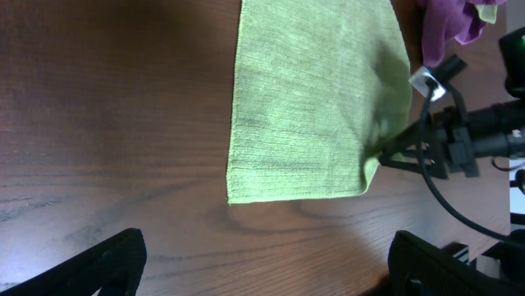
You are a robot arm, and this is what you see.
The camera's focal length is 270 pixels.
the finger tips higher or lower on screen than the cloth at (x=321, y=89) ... lower
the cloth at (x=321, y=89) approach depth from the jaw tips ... 11 inches
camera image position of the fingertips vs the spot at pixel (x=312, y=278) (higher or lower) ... higher
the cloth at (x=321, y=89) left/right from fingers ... 3 inches right
